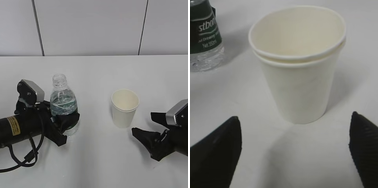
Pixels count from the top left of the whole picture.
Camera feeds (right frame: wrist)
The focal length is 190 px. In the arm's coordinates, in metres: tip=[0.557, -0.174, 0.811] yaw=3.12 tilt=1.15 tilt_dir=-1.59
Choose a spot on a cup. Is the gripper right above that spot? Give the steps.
Cup: at (298, 85)
Where the gripper would land: (295, 160)
Gap right in the image ≈ 0.003 m
Gap up in the image ≈ 0.037 m
Image right, in the arm's axes = (cos(yaw), sin(yaw)) = (cos(3.12), sin(3.12)) = (-1.000, 0.022)
Image up, in the arm's axes = (-sin(yaw), cos(yaw)) = (-0.022, -1.000)
Move = gap right × image right + gap up × image up = 0.003 × (-1.000, 0.022) + 0.037 × (-0.022, -1.000) = (-0.004, -0.037) m
Target = tip + move = (0.557, -0.174) + (-0.004, -0.037) = (0.553, -0.211) m
Length of the move = √((-0.004)² + (-0.037)²) = 0.037 m
Lined up (within 0.02 m)? 0.037 ≥ 0.02, so no
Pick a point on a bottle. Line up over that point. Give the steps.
Bottle: at (200, 31)
Where the gripper would land: (295, 160)
Gap right in the image ≈ -0.108 m
Gap up in the image ≈ 0.139 m
Image right, in the arm's axes = (cos(yaw), sin(yaw)) = (cos(3.12), sin(3.12)) = (-1.000, 0.022)
Image up, in the arm's axes = (-sin(yaw), cos(yaw)) = (-0.022, -1.000)
Move = gap right × image right + gap up × image up = -0.108 × (-1.000, 0.022) + 0.139 × (-0.022, -1.000) = (0.105, -0.141) m
Target = tip + move = (0.557, -0.174) + (0.105, -0.141) = (0.662, -0.315) m
Length of the move = √(0.105² + (-0.141)²) = 0.176 m
Already lined up (within 0.02 m)? 0.176 ≥ 0.02, so no
